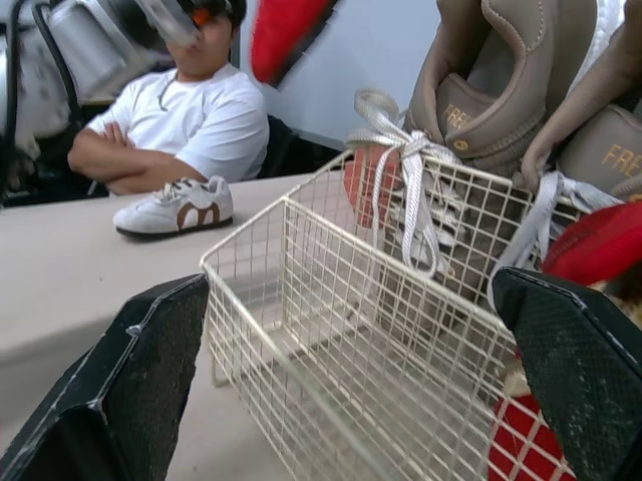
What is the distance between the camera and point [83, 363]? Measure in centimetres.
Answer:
Depth: 6 cm.
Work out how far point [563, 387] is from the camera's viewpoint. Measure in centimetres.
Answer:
Point [563, 387] sits about 7 cm away.
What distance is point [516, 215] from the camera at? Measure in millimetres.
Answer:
215 mm, roughly.
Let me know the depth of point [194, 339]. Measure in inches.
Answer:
Depth: 4 in.
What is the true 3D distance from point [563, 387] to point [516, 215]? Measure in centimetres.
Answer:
Best guess: 16 cm.
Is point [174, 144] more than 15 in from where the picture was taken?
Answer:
Yep.
